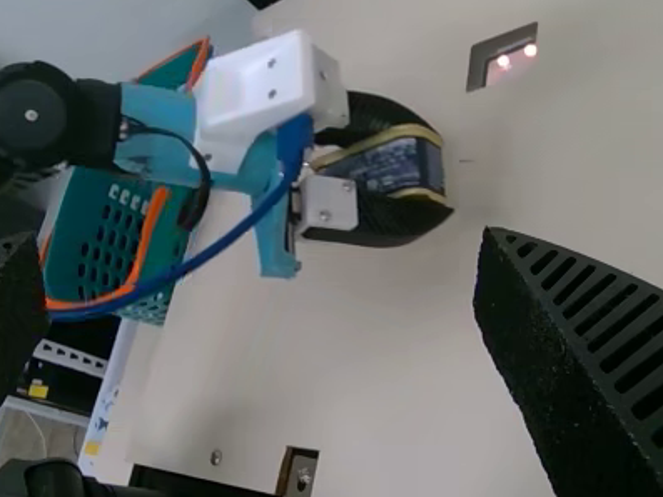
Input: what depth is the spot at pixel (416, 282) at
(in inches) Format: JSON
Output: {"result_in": 20.6}
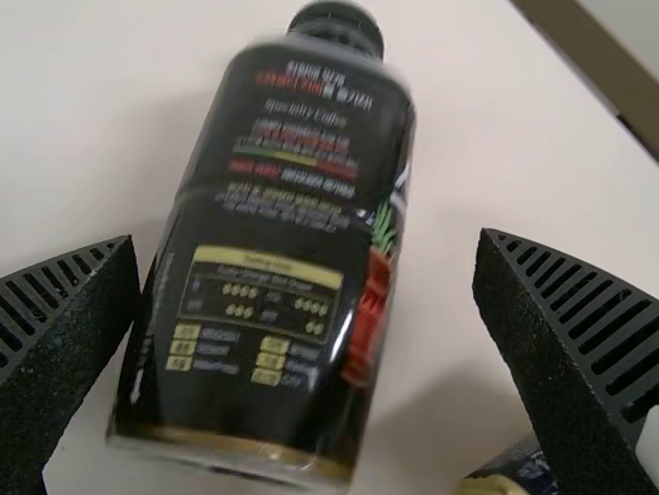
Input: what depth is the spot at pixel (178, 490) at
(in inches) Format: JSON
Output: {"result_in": 5.8}
